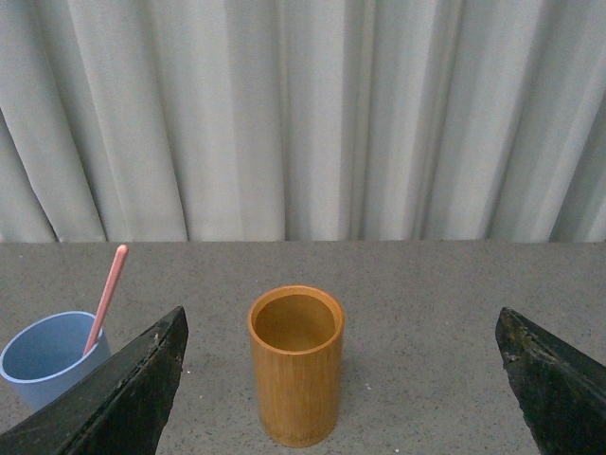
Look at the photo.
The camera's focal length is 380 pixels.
How far apart, point to point, are pixel x=188, y=282 and the cup seen at x=47, y=357? Tell me briefly.
roughly 226mm
How far apart, point to point, are pixel x=175, y=147 and pixel x=278, y=165? Tell me briefly.
roughly 167mm
How far apart, point to point, are pixel x=98, y=212 and pixel x=99, y=166? Tell me briefly.
roughly 91mm
